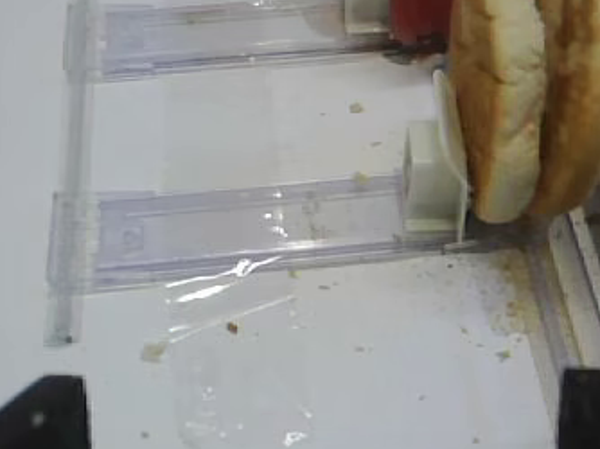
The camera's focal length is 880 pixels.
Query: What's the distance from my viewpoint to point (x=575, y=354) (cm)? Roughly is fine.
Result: About 30cm.
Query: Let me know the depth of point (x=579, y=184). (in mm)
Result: About 266mm.
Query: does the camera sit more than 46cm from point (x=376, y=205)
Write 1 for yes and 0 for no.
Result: 0
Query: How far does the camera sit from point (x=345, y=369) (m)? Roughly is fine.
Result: Close to 0.30m.
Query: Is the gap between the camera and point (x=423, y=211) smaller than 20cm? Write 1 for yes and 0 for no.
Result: 0
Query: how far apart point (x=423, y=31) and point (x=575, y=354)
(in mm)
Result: Straight line: 139mm.
